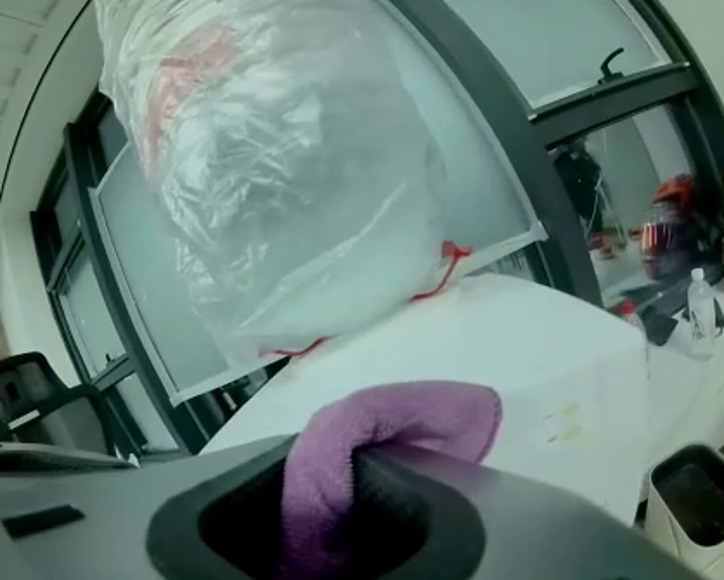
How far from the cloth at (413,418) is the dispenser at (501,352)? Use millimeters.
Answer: Looks like 70 millimeters.
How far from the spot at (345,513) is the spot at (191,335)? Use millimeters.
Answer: Looks like 1153 millimeters.
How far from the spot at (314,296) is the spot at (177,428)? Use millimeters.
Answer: Looks like 1340 millimeters.
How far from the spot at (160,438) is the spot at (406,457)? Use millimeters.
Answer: Looks like 2010 millimeters.
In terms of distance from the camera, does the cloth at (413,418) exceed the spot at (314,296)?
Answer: No.
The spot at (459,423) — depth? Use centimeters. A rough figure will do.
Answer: Maybe 9 centimeters.
